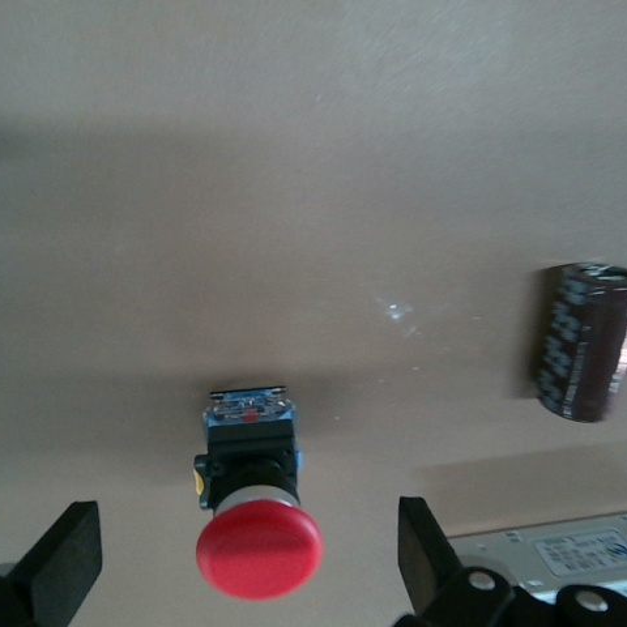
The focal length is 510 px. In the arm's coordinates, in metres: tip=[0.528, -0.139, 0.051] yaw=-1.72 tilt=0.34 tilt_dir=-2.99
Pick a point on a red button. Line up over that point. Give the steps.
Red button: at (257, 549)
Going straight down, the gripper lands at: (251, 510)
Gap right in the picture ≈ 0.001 m
Gap up in the picture ≈ -0.003 m
Picture right, in the arm's axes = (cos(yaw), sin(yaw)) = (cos(-1.72), sin(-1.72)) = (-0.149, -0.989)
Picture up, in the arm's axes = (-sin(yaw), cos(yaw)) = (0.989, -0.149)
Move = gap right × picture right + gap up × picture up = 0.001 × (-0.149, -0.989) + (-0.003) × (0.989, -0.149) = (-0.003, -0.001) m
New position = tip + move = (0.528, -0.139) + (-0.003, -0.001) = (0.525, -0.140) m
Distance to move = √((-0.003)² + (-0.001)²) = 0.003 m
Lined up already (within 0.02 m)? 0.003 < 0.02, so yes
